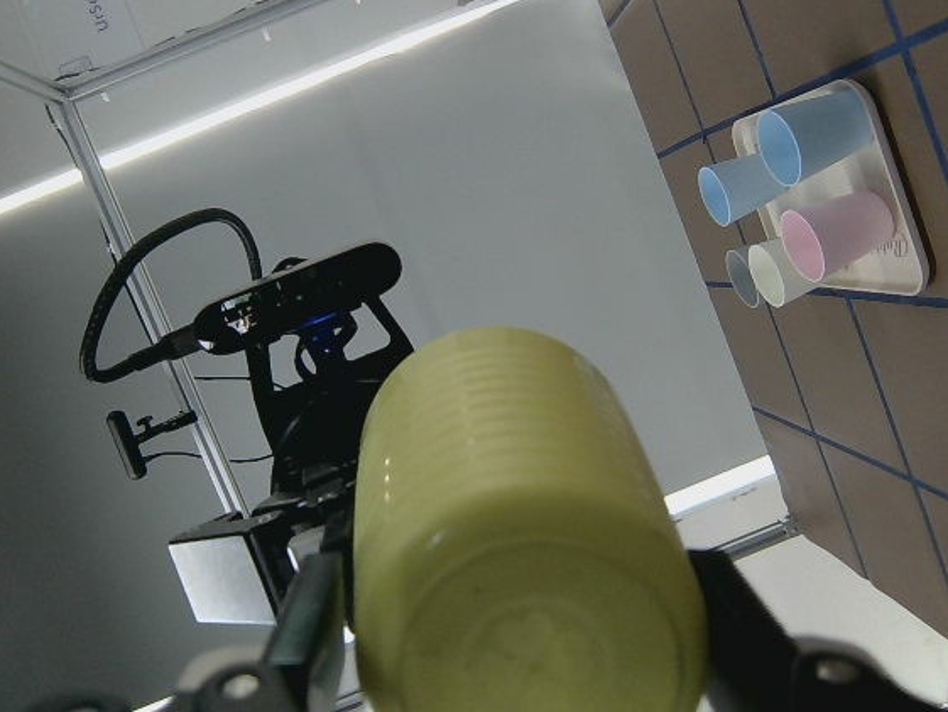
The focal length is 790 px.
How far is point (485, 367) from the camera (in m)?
0.175
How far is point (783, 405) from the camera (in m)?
1.262
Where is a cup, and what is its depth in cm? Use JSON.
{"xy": [830, 234], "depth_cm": 76.2}
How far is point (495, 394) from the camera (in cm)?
16.2
